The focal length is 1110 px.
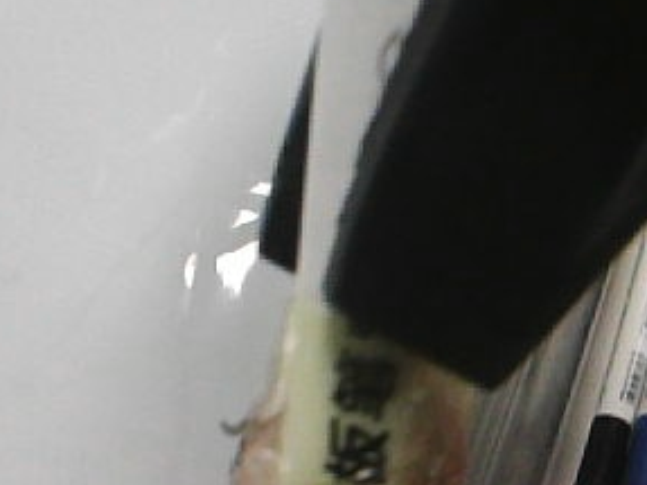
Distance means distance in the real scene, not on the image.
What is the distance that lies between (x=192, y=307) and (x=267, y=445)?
114 mm

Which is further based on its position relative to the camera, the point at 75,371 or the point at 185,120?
the point at 185,120

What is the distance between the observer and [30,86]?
0.218 metres

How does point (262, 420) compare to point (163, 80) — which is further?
point (163, 80)

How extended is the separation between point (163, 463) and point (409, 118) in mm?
119

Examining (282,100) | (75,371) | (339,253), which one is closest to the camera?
(339,253)

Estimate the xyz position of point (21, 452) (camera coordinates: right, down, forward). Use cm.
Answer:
(-5.0, 3.5, 18.6)

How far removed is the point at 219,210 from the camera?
223mm

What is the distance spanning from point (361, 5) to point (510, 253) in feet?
0.083

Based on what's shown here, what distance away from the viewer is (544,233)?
0.097 meters

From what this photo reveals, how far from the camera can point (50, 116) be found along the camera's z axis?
0.217m

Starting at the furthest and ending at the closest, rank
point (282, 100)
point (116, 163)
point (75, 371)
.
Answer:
1. point (282, 100)
2. point (116, 163)
3. point (75, 371)

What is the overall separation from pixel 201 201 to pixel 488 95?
0.429 ft

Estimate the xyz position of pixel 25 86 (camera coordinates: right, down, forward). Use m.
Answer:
(-0.056, -0.029, 0.218)

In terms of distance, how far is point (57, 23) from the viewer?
22.7 cm

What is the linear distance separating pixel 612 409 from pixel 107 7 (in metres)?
0.271

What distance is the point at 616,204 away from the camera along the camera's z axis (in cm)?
9.5

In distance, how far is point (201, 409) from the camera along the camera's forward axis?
203 mm

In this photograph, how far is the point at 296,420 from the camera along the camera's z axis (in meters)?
0.094

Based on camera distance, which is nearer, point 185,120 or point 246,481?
point 246,481

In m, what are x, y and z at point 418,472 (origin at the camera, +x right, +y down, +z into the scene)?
(0.008, 0.020, 0.094)

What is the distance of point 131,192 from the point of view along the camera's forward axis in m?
0.217

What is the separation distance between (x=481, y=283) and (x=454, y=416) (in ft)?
0.039
